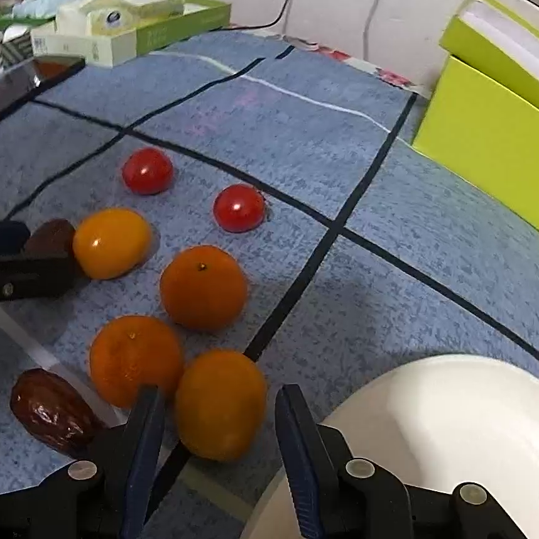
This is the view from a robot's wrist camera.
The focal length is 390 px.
### Reading the picture downward from its upper edge, which comes last, the small red fruit at (147, 173) or the orange at (132, 352)?
the orange

### A card covers exactly one half of the image, right or left. Which half must it be if the small red fruit at (147, 173) is hidden?
left

### Should the operator aim the camera further left or right to frame the orange at (132, 352) in the middle?
left

### Trimming the image upward from its lower edge, which of the orange at (132, 352) or the small red fruit at (147, 173) is the first to be trimmed off?
the orange

